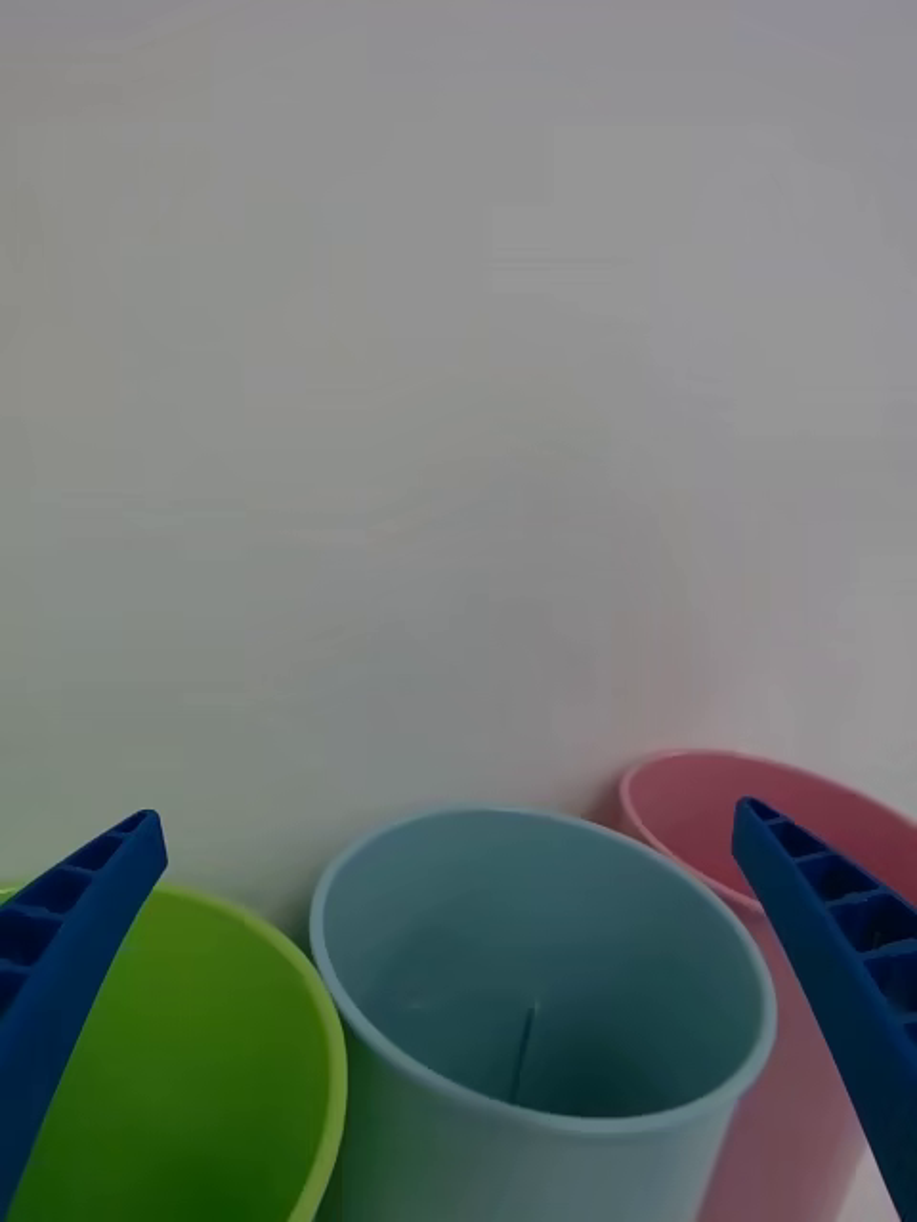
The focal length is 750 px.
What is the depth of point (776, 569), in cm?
45.3
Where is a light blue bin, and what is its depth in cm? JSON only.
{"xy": [543, 1012], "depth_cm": 35.9}
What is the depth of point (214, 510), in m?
0.27
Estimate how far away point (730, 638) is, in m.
0.45
